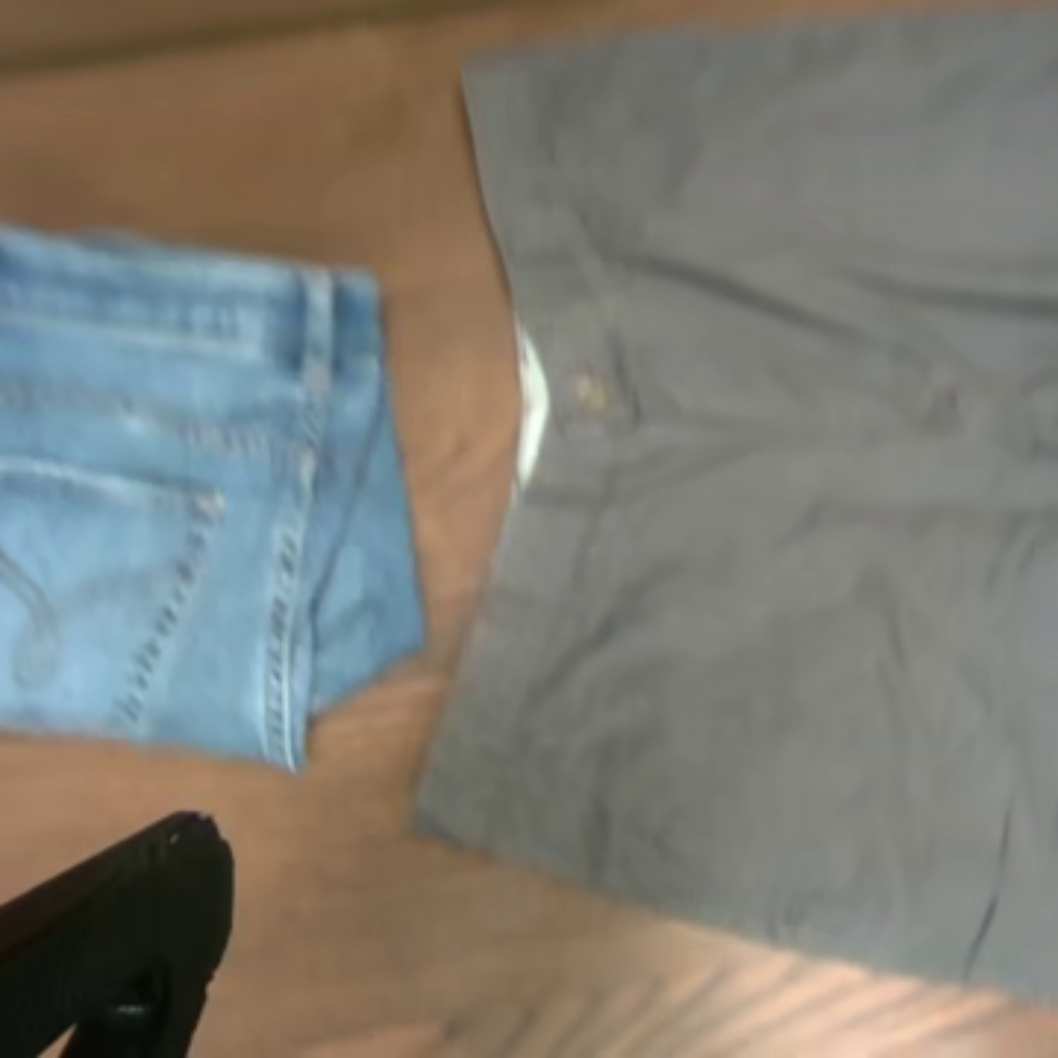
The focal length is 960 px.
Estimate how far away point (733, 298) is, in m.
0.522
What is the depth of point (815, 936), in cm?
46.3
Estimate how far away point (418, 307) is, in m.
0.518
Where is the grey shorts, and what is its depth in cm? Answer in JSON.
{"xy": [944, 606], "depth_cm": 49.3}
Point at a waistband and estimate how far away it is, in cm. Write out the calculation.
Location: (110, 280)
Edges: (148, 335), (158, 245)
Apparent span = sqrt((158 - 148)**2 + (335 - 245)**2) = 91 px
Physical span ~ 4.3 cm
Depth = focal length * physical span / apparent span = 960 * 4.3 / 91 = 45.4 cm
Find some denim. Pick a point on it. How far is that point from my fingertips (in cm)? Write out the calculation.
Where the fingertips would meet: at (649, 869), depth ~ 9.5 cm
Denim: at (142, 586), depth ~ 45.0 cm
Forward = object depth - fingertip depth = 45.0 - 9.5 = 35.5 cm
Right of the fingertips ~ -24.4 cm
Down from the fingertips ~ -0.8 cm
Total distance = sqrt(forward**2 + right**2 + down**2) = sqrt(35.5**2 + (-24.4)**2 + (-0.8)**2) = 43.1 cm
